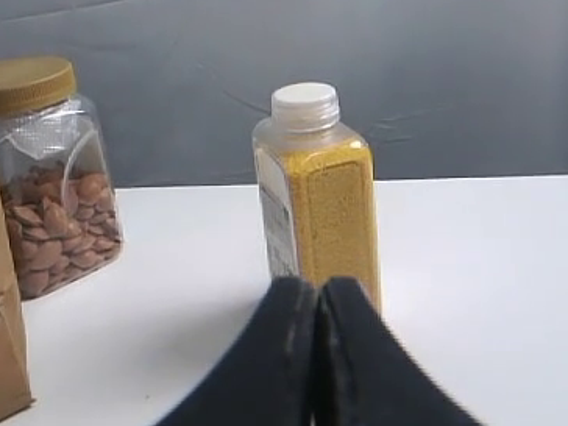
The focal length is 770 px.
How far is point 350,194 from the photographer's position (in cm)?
46.2

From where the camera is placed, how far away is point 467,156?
992mm

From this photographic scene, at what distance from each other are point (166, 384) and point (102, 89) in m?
0.595

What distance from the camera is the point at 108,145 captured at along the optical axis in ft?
3.355

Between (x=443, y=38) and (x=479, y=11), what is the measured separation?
5.2cm

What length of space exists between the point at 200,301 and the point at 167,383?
9.1 cm

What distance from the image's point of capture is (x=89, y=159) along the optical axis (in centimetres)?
61.1

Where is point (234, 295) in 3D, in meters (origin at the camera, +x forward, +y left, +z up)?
(0.570, 0.036, -0.060)

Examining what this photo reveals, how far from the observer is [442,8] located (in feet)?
2.984

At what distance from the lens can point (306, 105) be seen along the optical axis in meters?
0.461

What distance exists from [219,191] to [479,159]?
403 millimetres

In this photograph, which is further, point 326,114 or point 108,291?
point 108,291

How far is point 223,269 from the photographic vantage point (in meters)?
0.608

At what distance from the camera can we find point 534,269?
1.832ft

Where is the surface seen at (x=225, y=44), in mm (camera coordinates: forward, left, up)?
(950, 73, 211)

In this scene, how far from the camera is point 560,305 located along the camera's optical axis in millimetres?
515

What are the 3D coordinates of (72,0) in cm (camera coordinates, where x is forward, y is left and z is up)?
(94.1, 26.0, 26.2)

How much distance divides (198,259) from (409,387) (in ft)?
1.797

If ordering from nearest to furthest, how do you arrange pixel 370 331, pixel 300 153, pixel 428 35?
pixel 370 331
pixel 300 153
pixel 428 35

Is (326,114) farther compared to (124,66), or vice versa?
(124,66)

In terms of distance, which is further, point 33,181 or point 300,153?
point 33,181

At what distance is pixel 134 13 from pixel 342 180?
1.903 ft

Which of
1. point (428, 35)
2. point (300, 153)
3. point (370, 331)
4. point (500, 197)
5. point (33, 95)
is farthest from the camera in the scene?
point (428, 35)
